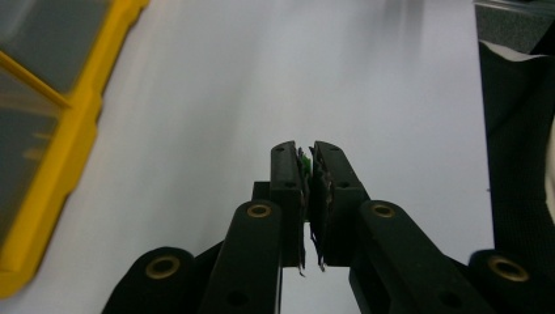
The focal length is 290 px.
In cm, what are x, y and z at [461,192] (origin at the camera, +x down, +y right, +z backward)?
(2.8, 14.7, -22.6)

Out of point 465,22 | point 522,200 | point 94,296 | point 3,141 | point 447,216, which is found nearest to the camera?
point 3,141

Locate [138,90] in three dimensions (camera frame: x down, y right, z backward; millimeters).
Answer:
(-60, -125, -254)

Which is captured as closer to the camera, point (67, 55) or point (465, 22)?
point (67, 55)

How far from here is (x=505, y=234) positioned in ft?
0.822

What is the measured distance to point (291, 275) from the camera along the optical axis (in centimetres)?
20.5

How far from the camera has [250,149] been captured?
0.776 ft

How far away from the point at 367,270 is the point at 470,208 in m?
0.199

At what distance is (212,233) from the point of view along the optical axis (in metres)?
0.213

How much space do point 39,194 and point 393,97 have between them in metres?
0.287

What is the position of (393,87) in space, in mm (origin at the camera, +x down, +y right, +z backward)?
(-64, 106, -258)

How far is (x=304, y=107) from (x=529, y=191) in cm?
22.0

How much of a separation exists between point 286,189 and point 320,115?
17.6 cm

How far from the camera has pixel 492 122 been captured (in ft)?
0.983

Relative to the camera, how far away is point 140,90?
0.254 metres

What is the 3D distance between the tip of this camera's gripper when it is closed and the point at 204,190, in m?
0.131

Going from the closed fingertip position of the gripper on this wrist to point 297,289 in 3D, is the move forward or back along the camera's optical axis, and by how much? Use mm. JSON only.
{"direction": "forward", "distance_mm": 88}

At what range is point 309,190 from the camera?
0.099m

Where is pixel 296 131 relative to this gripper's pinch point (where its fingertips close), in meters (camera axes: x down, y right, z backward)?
(-0.029, 0.007, -0.129)

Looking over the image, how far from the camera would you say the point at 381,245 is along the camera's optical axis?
0.061 meters

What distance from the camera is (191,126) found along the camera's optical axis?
0.243 meters

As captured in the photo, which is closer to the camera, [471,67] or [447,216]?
[447,216]

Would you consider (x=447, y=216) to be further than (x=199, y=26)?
No

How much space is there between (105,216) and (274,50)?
203 millimetres

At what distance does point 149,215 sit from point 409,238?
20.2cm

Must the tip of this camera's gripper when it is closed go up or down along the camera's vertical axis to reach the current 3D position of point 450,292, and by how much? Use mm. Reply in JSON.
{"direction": "down", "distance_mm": 16}

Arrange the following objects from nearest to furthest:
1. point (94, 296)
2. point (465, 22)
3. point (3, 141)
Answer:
point (3, 141) → point (94, 296) → point (465, 22)
